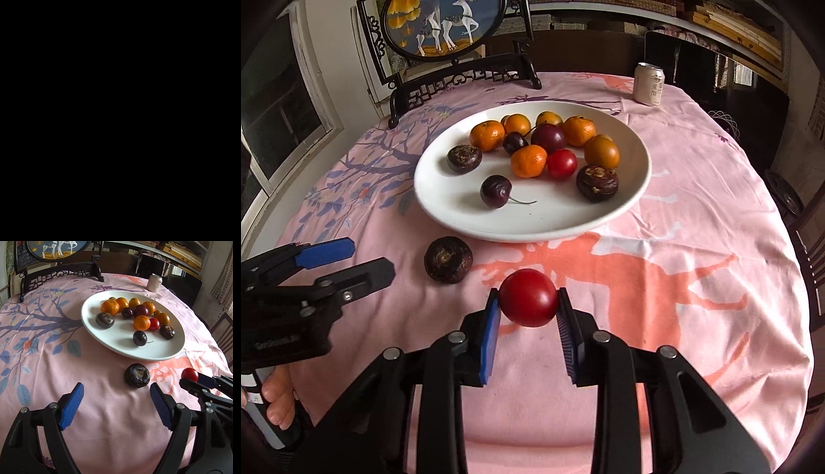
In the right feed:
1. Let me know the depth of point (631, 158). I need it in centimetres. Answer in a sentence.
From the lens, point (631, 158) is about 21.4 cm away.
2. Let me know the depth of the pink cloth seen at (697, 204). I need it in centimetres. Answer in a sentence.
From the lens, the pink cloth seen at (697, 204) is about 19.0 cm away.
3. Let me know the depth of point (460, 131). I need it in centimetres. Answer in a sentence.
From the lens, point (460, 131) is about 27.7 cm away.
